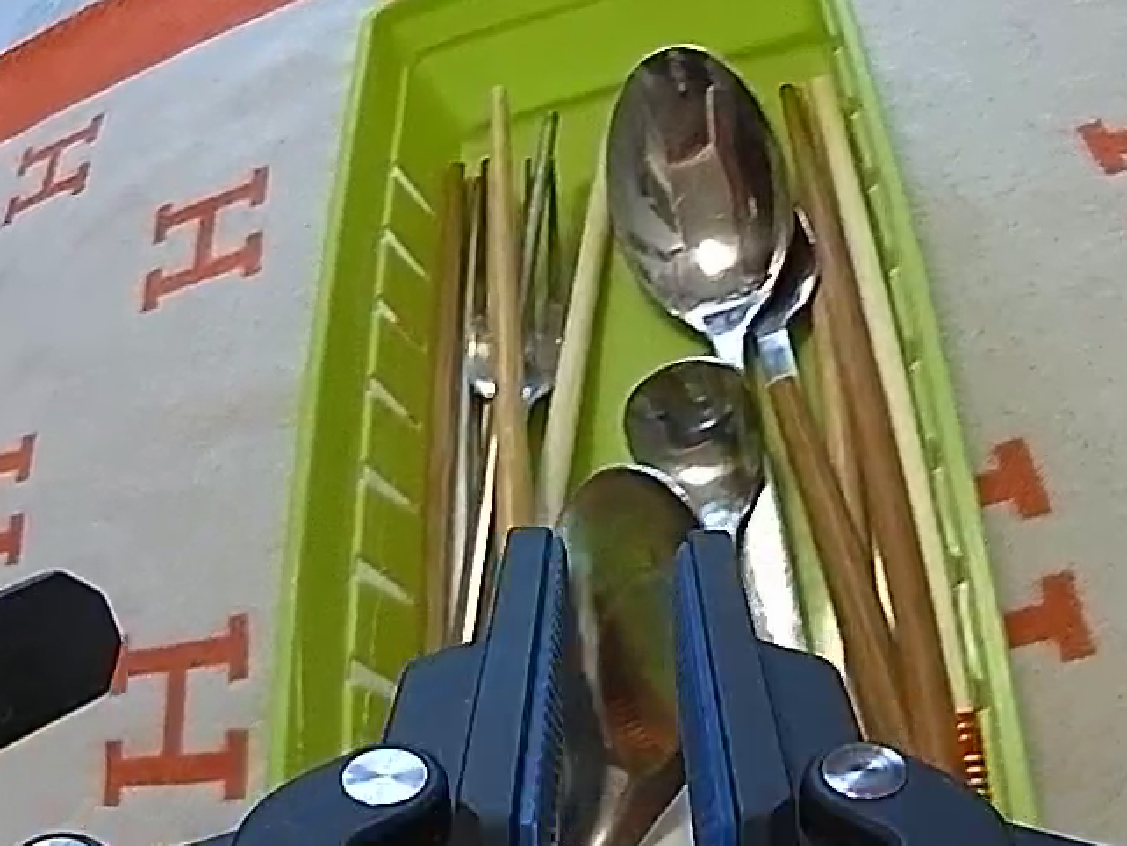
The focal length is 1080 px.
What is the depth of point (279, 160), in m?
0.326
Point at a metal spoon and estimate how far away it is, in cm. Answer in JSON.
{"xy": [704, 220], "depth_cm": 22.4}
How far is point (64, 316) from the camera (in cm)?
32.4
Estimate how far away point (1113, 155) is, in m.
0.224
